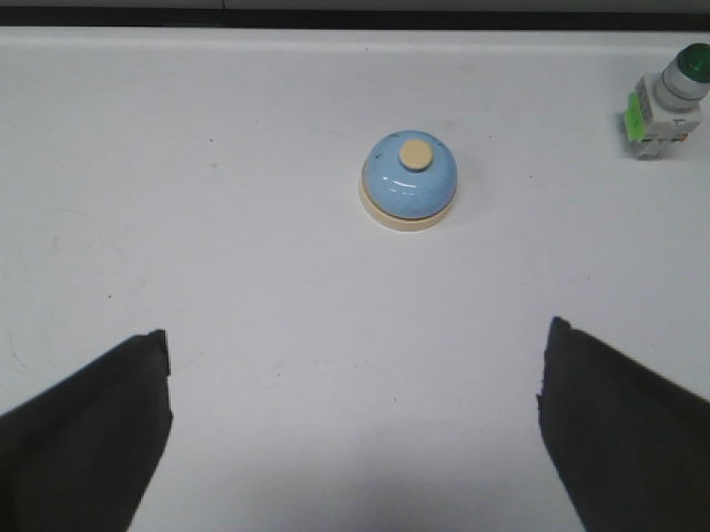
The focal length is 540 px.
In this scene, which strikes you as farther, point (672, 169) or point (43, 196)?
point (672, 169)

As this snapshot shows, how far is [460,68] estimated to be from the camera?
407 mm

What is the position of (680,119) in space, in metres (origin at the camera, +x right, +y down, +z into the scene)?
(0.198, -0.075, 0.335)

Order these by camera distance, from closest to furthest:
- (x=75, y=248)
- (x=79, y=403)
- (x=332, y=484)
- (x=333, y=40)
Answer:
(x=79, y=403), (x=332, y=484), (x=75, y=248), (x=333, y=40)

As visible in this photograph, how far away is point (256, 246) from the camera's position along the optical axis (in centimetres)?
34.3

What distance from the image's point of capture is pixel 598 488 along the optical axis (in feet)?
0.28

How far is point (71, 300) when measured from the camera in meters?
0.32

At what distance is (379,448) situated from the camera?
29.9 centimetres

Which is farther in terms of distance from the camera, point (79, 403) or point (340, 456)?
point (340, 456)

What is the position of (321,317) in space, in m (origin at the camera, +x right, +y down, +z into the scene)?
(-0.021, 0.046, 0.327)

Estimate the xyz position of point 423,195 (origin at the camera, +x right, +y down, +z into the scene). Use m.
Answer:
(0.041, -0.028, 0.328)

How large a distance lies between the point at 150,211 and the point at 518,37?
11.75 inches

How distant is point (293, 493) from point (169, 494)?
0.211ft

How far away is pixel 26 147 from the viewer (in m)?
0.36

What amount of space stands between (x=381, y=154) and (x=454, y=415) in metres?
0.16

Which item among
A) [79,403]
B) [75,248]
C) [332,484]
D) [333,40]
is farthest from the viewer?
[333,40]

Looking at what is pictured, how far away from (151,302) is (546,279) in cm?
24.2

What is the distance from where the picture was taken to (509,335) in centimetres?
32.8

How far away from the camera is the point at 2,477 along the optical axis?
6.1 cm

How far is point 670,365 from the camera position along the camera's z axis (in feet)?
1.06

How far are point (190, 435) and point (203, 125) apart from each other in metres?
0.20

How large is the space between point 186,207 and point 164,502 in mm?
171

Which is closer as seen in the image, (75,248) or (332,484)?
(332,484)
